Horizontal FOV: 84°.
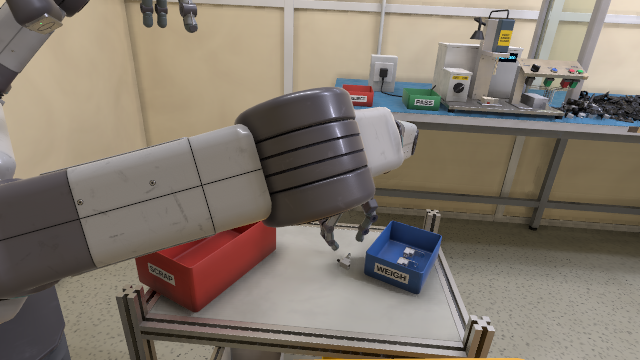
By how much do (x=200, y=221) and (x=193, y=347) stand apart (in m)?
1.298

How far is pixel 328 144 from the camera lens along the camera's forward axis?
0.851ft

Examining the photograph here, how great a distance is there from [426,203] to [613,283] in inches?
39.99

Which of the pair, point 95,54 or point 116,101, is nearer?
point 95,54

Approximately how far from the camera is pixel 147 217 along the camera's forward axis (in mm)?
256

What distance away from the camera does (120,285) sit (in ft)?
5.351

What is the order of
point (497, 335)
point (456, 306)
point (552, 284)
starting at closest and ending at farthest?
point (456, 306) < point (497, 335) < point (552, 284)

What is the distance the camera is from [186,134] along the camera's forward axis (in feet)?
7.433

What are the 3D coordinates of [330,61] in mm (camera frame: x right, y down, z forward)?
(59, -670, 2023)

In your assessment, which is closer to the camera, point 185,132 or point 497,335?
point 497,335

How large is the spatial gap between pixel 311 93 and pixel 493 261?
6.510 feet

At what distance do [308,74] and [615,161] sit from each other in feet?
6.203

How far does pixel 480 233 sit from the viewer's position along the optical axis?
2189 mm

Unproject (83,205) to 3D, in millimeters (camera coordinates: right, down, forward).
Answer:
(-166, 18, 251)

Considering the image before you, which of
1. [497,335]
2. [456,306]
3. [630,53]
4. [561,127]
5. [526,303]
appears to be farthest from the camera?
[630,53]

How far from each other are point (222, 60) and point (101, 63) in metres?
0.610

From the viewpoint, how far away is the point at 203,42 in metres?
2.034

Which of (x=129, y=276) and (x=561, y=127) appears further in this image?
(x=129, y=276)

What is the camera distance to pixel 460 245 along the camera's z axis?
2058 mm

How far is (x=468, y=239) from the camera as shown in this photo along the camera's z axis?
2121 mm

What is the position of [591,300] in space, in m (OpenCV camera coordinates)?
(1.276, 0.566, 1.683)

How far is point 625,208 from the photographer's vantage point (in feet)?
7.055

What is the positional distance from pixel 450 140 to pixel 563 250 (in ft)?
2.937
